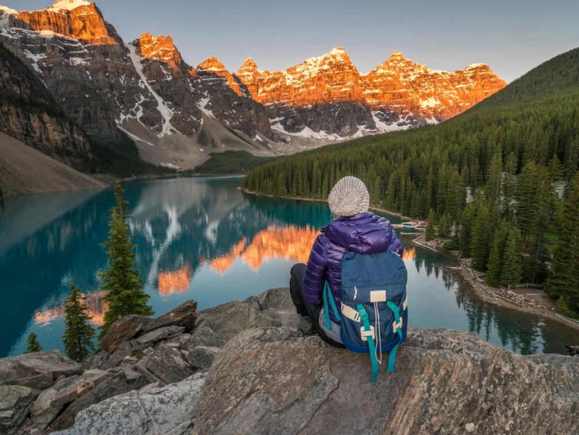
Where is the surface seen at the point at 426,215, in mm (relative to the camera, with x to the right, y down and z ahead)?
(29105, -386, 69242)

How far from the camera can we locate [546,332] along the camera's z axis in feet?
82.4

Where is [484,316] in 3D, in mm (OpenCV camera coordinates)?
(16818, 8591, 28268)

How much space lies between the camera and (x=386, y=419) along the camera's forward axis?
13.4 feet

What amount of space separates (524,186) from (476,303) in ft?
83.0

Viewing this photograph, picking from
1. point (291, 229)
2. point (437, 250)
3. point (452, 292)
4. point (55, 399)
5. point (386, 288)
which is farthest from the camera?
point (291, 229)

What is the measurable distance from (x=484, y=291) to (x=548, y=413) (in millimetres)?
33170

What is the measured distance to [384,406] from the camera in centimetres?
417

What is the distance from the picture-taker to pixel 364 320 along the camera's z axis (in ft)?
12.7

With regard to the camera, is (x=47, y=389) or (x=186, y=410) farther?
(x=47, y=389)

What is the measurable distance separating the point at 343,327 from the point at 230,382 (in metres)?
2.16

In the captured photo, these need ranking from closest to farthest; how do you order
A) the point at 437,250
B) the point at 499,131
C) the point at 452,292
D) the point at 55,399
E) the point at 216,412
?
the point at 216,412 → the point at 55,399 → the point at 452,292 → the point at 437,250 → the point at 499,131

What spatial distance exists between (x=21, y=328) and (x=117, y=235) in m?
16.2

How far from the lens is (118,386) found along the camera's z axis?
25.1 feet

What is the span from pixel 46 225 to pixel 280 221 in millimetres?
47250

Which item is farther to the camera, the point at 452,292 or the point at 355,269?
the point at 452,292

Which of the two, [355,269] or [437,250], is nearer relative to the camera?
[355,269]

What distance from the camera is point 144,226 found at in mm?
64050

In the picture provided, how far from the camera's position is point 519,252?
1324 inches

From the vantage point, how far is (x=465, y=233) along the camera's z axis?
44.3 m

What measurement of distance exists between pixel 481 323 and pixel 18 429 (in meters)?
30.2

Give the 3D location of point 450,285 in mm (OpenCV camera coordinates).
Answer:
(17371, 7337, 35223)

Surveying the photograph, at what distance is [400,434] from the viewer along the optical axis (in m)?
4.03
